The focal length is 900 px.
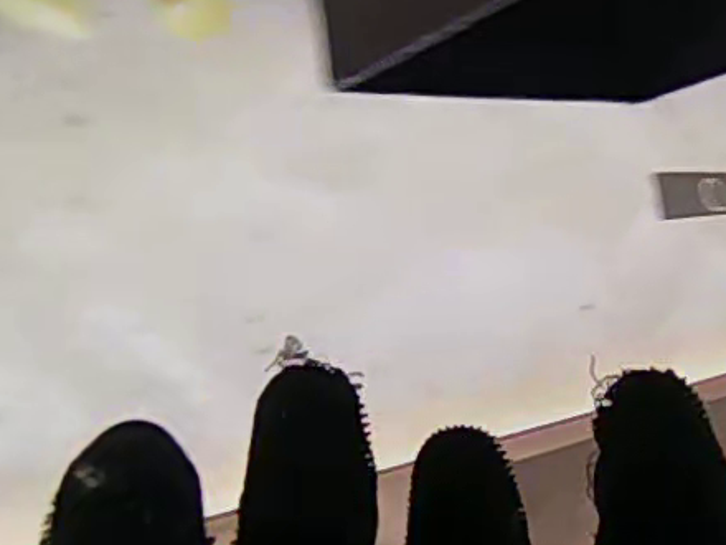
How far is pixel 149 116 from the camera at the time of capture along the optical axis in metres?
0.520

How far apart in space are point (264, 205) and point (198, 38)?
10.0cm

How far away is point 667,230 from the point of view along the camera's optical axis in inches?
26.19

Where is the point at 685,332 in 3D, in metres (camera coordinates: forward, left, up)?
(0.649, -0.243, -0.044)

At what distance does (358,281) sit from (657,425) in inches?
17.01

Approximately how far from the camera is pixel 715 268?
0.684 meters

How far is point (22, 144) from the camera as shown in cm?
48.9

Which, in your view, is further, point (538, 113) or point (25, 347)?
point (538, 113)

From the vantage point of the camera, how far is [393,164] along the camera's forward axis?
57.0 cm

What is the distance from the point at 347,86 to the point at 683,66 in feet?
0.441

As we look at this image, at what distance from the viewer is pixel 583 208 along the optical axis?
24.76 inches

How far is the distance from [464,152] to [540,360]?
0.144 meters

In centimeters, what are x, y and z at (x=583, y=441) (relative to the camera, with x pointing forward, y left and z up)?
(57.6, -14.6, -11.2)

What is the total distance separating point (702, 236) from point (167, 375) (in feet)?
1.389

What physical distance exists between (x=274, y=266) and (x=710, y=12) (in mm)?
275

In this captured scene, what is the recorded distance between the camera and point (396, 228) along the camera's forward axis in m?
0.559

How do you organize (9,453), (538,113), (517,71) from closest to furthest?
1. (517,71)
2. (9,453)
3. (538,113)

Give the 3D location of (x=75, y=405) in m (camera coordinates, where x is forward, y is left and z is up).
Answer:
(0.459, 0.134, -0.065)

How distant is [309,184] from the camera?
1.784ft

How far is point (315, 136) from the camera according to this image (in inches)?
21.80

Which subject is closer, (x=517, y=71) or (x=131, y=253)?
(x=517, y=71)

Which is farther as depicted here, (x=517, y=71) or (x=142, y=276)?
(x=142, y=276)

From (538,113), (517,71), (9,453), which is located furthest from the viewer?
(538,113)
